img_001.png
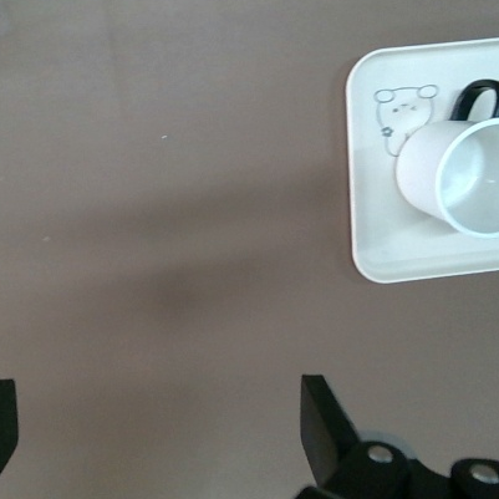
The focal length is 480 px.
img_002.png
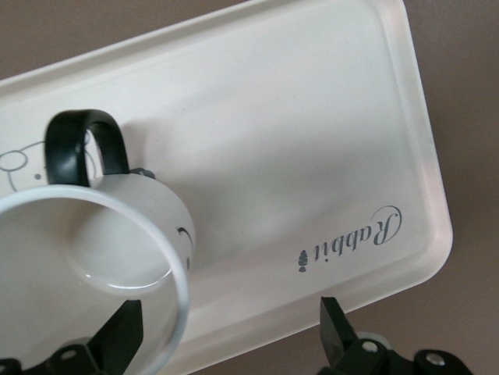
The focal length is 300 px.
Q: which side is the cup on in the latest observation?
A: Left.
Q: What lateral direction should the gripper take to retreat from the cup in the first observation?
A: Left.
